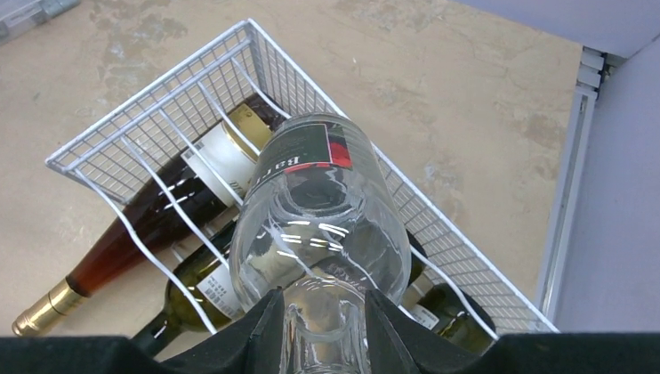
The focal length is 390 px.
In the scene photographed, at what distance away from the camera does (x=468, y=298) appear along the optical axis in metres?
0.349

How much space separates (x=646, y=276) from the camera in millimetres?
365

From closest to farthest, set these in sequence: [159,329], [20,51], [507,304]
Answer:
[507,304], [159,329], [20,51]

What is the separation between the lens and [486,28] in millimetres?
532

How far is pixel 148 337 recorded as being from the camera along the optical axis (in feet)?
1.120

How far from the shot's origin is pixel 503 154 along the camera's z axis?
47.9cm

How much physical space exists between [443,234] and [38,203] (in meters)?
0.435

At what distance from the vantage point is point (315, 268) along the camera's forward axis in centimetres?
16.1

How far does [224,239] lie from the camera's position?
1.163 ft

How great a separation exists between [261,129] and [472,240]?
0.269 m

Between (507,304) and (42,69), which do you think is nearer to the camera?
(507,304)

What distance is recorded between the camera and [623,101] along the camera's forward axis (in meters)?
0.506

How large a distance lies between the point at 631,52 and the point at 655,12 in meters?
0.066

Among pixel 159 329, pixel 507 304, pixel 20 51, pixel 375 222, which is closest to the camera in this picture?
pixel 375 222

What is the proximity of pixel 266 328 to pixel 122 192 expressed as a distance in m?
0.358

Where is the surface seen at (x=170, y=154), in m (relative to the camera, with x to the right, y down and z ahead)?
(-0.170, -0.034, 0.413)

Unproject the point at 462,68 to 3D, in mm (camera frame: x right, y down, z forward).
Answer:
(175, -156, 512)

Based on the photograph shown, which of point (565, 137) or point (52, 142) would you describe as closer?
point (52, 142)

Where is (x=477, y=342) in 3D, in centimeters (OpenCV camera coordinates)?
(13.2, 13.9, 33.9)

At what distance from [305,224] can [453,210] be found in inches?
12.68

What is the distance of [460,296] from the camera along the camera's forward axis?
0.338 metres

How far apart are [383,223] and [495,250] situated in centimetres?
31.6

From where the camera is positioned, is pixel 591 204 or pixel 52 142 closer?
pixel 52 142
